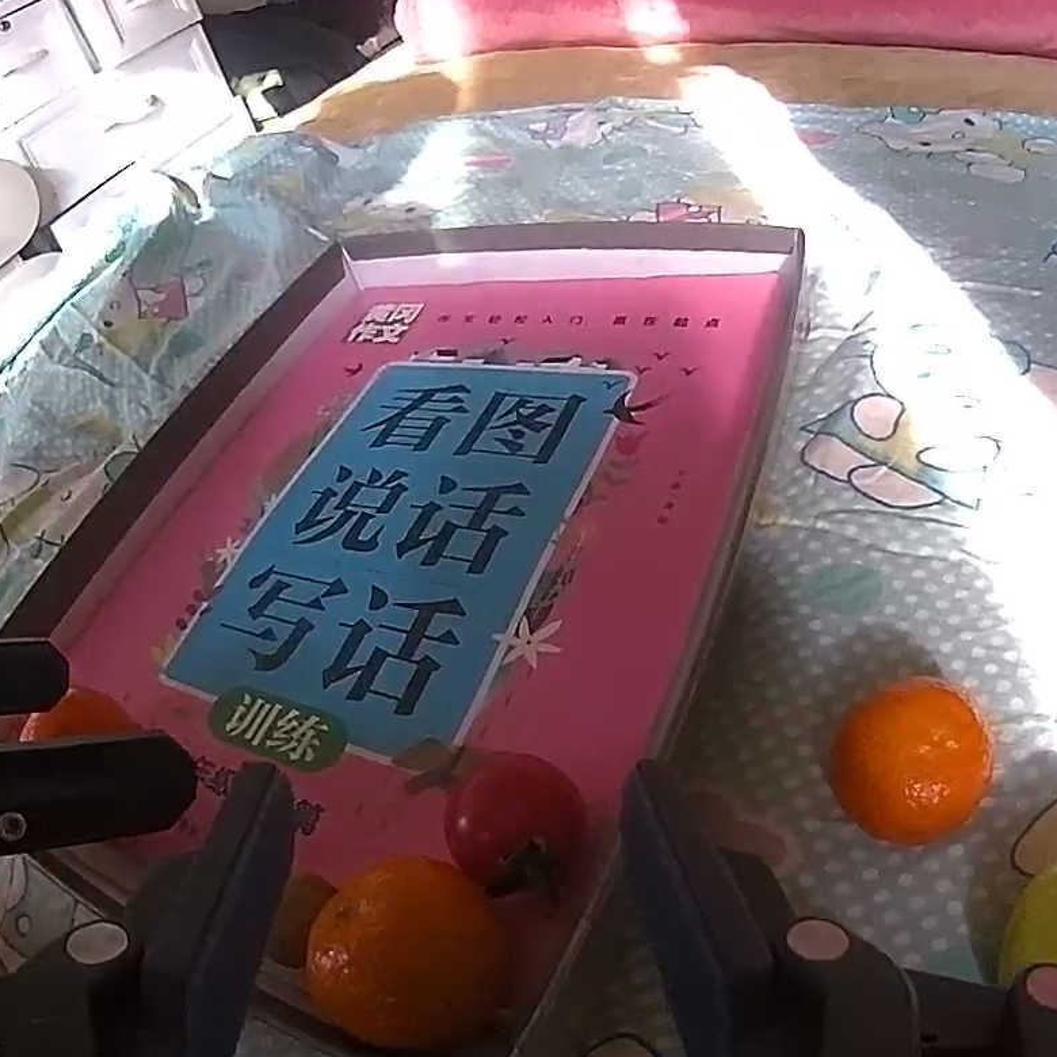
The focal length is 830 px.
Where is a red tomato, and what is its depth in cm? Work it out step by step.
Location: (514, 819)
Opposite edges: (444, 820), (585, 829)
Apparent span = sqrt((585 - 444)**2 + (829 - 820)**2) = 141 px
Actual span ~ 3.0 cm
Depth = focal length * actual span / apparent span = 830 * 3.0 / 141 = 17.7 cm
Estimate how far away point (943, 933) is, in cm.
15.1
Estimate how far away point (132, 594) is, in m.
0.299
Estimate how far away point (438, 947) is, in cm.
14.9
